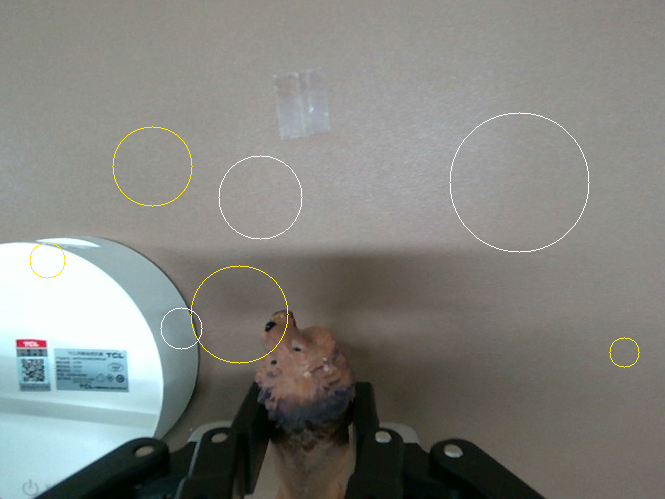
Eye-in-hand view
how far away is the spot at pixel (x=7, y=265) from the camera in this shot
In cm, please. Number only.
16.7

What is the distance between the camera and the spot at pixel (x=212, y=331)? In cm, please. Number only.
20.0

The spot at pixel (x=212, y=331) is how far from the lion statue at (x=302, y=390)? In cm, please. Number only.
8.6

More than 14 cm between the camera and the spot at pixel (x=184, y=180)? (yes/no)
Yes

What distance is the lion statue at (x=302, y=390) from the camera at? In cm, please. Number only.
13.0

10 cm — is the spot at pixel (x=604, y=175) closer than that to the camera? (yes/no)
No

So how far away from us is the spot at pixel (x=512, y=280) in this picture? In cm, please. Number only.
18.8

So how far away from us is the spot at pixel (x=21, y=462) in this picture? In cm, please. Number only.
17.6

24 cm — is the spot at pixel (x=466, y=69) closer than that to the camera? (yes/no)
Yes

